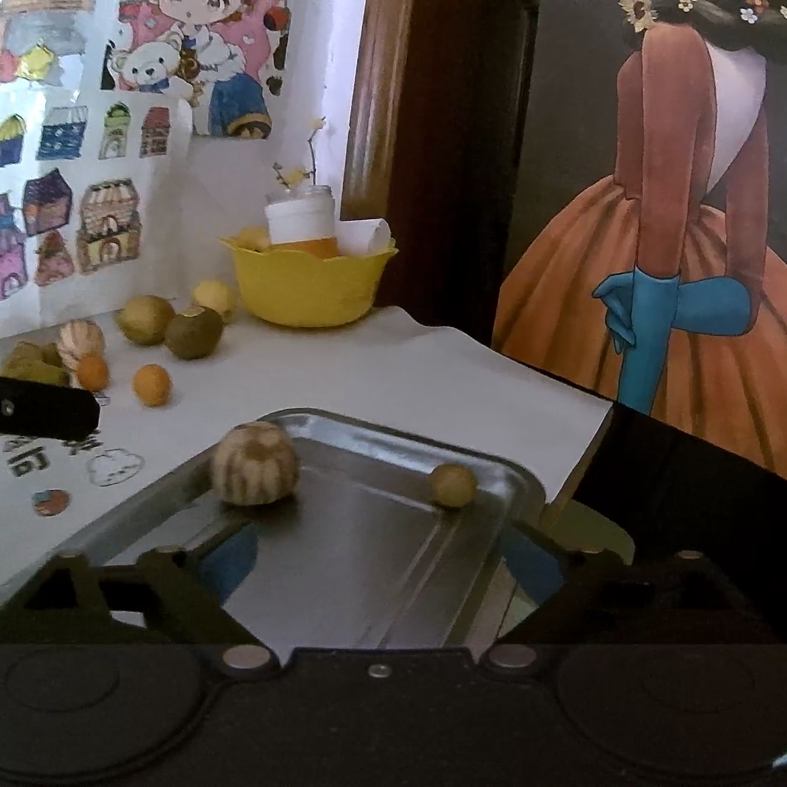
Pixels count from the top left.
[request] camera to the yellow bowl distance pls
(Unit: cm) Tell me briefly.
[reply] The estimated depth of the yellow bowl from the camera is 46.5 cm.
[request] Would the small yellow-green fruit @ (452, 485) make it through a 6 cm-wide passage? Return a boolean.
[reply] True
[request] how wide the striped melon-like fruit @ (255, 461) is in cm? Tell me briefly.
[reply] The striped melon-like fruit @ (255, 461) has a width of 5.2 cm.
[request] The metal tray — depth in cm? Tell me briefly.
[reply] In this image, the depth of the metal tray is roughly 22.3 cm.
